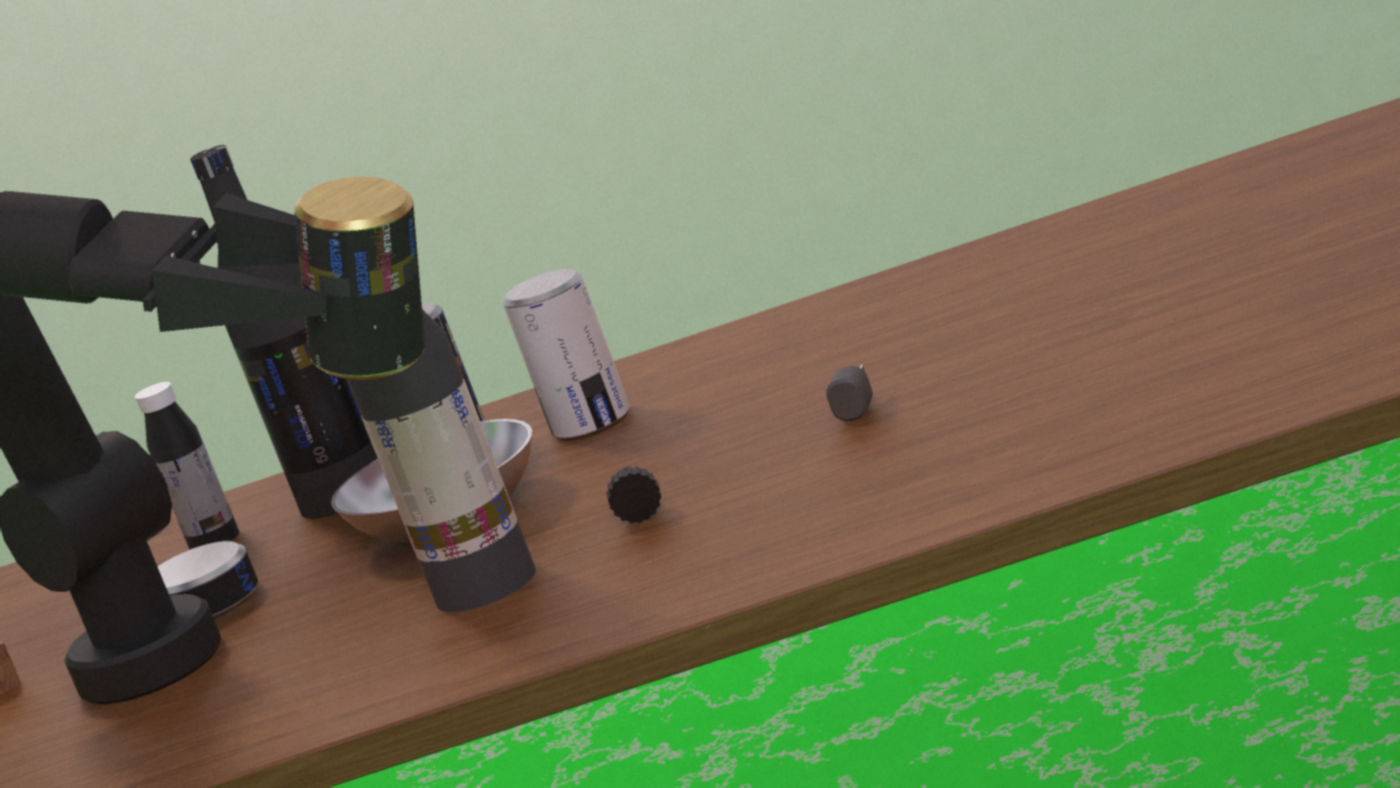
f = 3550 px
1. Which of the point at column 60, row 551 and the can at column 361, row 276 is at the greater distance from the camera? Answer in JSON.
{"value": "point at column 60, row 551"}
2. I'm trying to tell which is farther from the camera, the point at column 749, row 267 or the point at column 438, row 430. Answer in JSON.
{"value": "point at column 749, row 267"}
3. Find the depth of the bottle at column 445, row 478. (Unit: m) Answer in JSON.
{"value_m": 2.47}
